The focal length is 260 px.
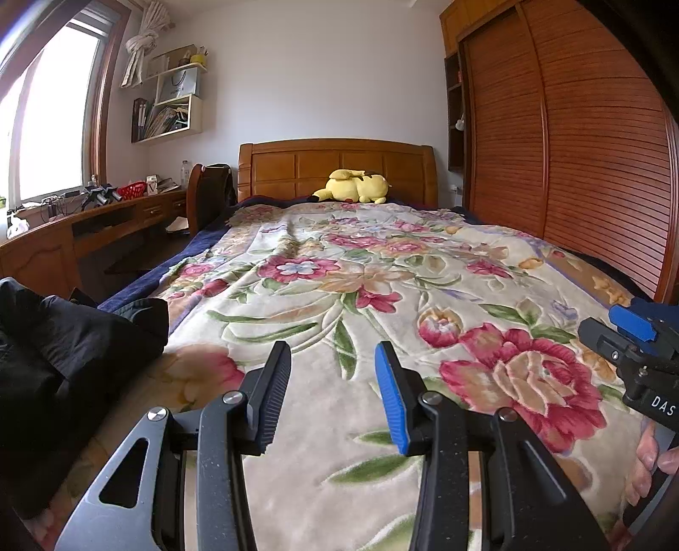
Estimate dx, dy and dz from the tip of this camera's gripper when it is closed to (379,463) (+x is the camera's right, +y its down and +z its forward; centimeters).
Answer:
(4.3, 12.9, 6.7)

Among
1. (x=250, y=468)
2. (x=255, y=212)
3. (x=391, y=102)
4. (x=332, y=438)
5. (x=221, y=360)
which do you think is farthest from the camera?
(x=391, y=102)

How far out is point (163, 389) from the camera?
0.878 feet

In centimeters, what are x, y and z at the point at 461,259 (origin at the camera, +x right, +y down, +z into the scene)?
(39.1, -7.7, 73.0)

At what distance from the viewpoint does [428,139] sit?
1.768 metres

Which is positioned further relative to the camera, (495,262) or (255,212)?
(255,212)

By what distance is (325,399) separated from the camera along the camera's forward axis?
0.275 m

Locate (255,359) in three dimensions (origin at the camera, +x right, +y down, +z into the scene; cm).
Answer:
(-10.8, 10.4, 34.4)

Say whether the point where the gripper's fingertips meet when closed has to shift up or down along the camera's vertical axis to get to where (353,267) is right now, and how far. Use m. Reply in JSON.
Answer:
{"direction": "up", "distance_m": 0.079}

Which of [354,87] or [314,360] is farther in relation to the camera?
[354,87]

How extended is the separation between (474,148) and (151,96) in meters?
2.427

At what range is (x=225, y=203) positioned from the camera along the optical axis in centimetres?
146.8

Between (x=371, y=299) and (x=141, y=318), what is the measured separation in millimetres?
407

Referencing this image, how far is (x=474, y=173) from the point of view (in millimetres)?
1442

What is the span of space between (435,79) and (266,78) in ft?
4.497

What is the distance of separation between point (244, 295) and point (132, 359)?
0.285m

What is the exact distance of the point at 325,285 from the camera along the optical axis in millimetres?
572

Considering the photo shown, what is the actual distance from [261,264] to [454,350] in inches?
20.16

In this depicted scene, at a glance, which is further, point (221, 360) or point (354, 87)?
point (354, 87)

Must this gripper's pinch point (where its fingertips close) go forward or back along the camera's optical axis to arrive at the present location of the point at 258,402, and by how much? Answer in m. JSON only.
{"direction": "back", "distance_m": 0.055}

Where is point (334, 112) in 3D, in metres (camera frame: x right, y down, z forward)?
(0.010, -1.295, 1.664)

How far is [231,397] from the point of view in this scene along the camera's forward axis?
7.5 cm

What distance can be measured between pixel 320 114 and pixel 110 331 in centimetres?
195.5

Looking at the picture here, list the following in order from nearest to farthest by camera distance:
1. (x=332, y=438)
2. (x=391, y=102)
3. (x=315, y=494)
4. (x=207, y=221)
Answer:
(x=315, y=494), (x=332, y=438), (x=207, y=221), (x=391, y=102)

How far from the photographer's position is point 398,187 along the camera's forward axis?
1.796 metres

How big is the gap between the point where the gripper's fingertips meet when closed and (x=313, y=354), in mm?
232

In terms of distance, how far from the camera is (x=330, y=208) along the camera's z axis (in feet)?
4.897
